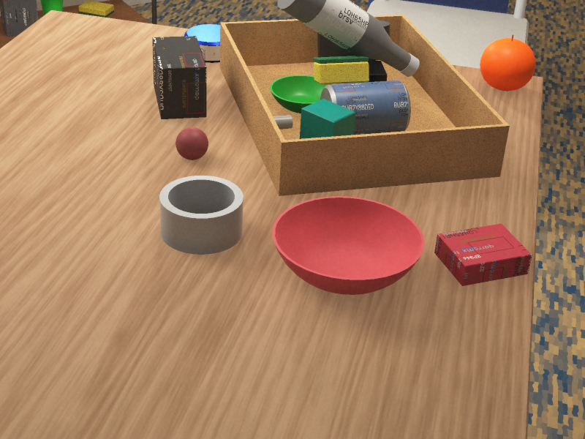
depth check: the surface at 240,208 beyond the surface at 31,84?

no

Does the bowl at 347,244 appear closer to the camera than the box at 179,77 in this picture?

yes

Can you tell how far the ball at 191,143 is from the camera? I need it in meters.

It's about 1.26 m away.

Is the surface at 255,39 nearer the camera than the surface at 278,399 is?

no

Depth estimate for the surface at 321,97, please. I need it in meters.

Around 1.35 m.

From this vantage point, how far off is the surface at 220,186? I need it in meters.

1.14 m, roughly.

